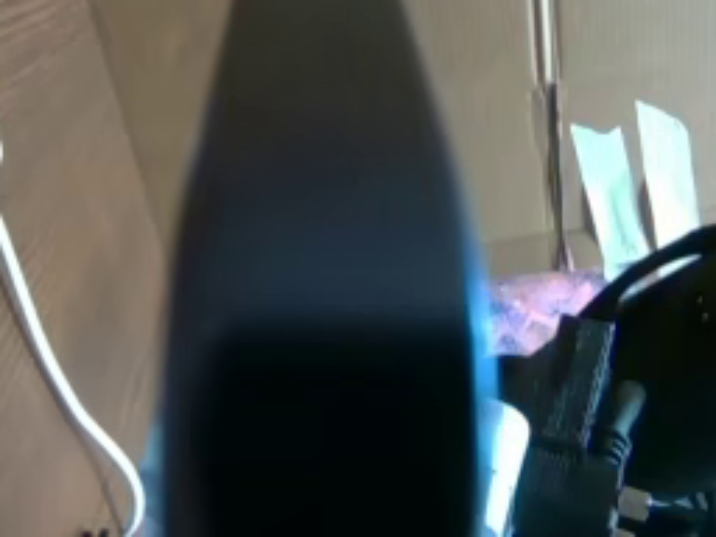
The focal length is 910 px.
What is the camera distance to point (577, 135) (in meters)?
0.96

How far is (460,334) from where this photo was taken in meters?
0.05

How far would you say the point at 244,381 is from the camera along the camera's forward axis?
49mm

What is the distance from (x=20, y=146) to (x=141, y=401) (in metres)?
0.29

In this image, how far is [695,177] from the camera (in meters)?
0.99

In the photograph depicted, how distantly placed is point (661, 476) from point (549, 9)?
0.73 m

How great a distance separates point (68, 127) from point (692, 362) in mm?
655

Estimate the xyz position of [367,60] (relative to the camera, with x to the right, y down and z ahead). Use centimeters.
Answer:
(0.1, -1.6, 7.1)

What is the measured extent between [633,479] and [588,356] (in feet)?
0.12

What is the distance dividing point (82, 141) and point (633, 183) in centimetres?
57.3

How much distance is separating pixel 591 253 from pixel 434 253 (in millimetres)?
1012

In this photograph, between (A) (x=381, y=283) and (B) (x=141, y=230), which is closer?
(A) (x=381, y=283)

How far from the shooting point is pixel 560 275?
1.05m

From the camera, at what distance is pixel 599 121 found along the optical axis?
95.4 centimetres

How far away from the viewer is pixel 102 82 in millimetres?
885

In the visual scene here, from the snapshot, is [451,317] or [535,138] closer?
[451,317]

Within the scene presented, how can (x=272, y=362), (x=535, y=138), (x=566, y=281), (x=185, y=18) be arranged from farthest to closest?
1. (x=566, y=281)
2. (x=535, y=138)
3. (x=185, y=18)
4. (x=272, y=362)

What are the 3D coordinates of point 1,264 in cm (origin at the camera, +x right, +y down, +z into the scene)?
(-24.2, -0.3, 60.8)

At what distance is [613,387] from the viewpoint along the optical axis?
0.825 ft

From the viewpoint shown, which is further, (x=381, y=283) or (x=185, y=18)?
(x=185, y=18)

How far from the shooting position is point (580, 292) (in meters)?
1.06

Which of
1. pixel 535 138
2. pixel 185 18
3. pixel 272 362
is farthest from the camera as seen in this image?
pixel 535 138

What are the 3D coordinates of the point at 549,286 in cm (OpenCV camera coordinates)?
(21.9, 2.1, 105.2)
